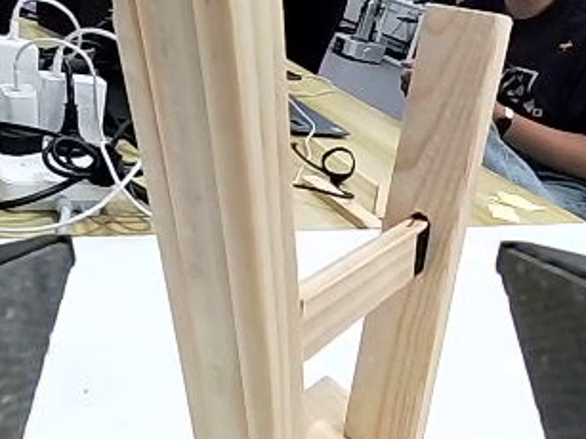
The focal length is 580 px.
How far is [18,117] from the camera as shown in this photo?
0.48 metres

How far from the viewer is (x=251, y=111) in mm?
110

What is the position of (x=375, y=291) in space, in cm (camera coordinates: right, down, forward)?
(2.7, 2.4, 18.9)

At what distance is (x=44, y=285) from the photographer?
0.09 metres

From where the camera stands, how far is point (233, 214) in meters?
0.12

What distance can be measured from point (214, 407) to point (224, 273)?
50 mm

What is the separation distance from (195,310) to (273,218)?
0.121 ft

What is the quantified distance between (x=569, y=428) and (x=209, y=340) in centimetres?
9.2

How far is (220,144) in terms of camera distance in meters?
0.11

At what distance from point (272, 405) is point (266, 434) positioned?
0.01m

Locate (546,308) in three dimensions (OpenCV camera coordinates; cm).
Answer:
(3.7, 1.3, 8.3)

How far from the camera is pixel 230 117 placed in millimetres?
110

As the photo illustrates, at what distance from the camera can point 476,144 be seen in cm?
19.9

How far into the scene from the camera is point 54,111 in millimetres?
496

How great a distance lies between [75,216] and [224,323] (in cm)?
34.5

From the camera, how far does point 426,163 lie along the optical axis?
0.21 m

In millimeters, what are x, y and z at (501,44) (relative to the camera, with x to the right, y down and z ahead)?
(67, -56, 190)
